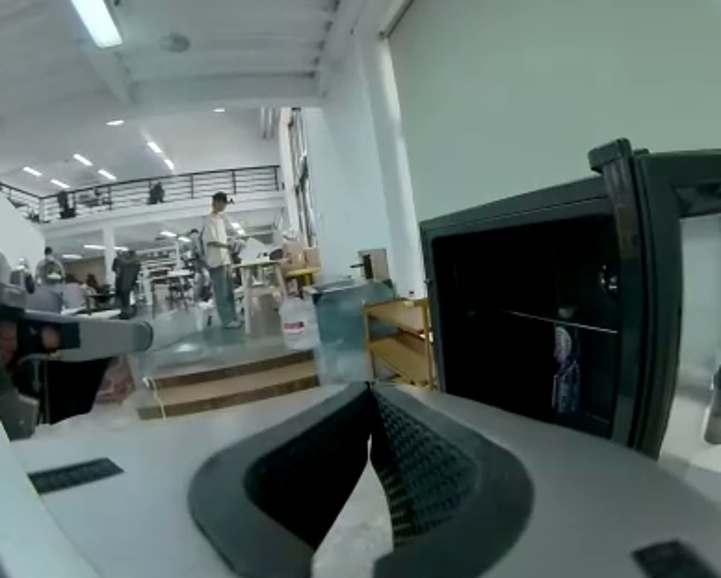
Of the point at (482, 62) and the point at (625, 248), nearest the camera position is the point at (625, 248).
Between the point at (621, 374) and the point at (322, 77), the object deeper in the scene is the point at (322, 77).
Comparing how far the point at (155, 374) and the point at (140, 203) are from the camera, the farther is the point at (140, 203).
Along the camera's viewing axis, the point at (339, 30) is 1.68 meters out.
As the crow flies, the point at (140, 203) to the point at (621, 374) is 5.94 meters.
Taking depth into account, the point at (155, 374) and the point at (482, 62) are 3.14 meters apart.
